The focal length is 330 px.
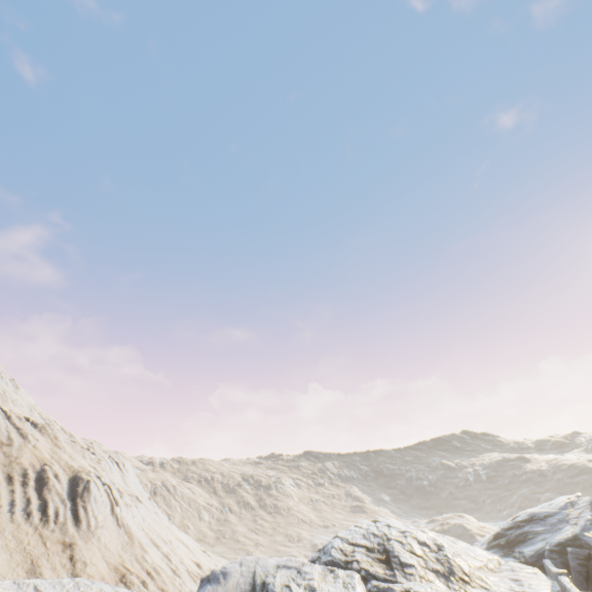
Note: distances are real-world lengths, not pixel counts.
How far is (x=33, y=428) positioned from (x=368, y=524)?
44360 millimetres

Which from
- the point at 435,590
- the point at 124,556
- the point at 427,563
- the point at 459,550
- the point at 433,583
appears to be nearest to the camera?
the point at 435,590

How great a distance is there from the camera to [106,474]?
43.3 metres

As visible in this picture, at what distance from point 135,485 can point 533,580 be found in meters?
70.3

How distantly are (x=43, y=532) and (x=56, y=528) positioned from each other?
1145mm

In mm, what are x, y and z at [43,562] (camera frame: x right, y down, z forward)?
(-19570, 20823, 26256)

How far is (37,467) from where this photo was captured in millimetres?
36108

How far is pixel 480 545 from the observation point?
121ft

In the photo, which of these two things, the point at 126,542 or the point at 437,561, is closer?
the point at 437,561

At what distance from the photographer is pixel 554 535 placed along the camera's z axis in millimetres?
27431

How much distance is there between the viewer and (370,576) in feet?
67.4

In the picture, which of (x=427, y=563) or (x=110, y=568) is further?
(x=110, y=568)

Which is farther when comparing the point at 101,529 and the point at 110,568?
the point at 101,529

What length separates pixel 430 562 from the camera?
22.3m

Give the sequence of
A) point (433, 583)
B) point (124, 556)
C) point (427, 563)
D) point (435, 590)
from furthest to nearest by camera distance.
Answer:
point (124, 556)
point (427, 563)
point (433, 583)
point (435, 590)

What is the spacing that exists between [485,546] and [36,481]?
47.6 meters

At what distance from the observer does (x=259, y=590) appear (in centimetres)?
1759

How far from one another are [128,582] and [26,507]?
38.7 ft

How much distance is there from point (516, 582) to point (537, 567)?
243 inches

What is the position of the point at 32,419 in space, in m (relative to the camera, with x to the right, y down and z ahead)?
(-36.10, 17.07, 46.52)

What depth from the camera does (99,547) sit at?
99.7ft

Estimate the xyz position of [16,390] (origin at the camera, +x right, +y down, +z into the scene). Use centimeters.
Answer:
(-4963, 1684, 6055)

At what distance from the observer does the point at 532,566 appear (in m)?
25.9
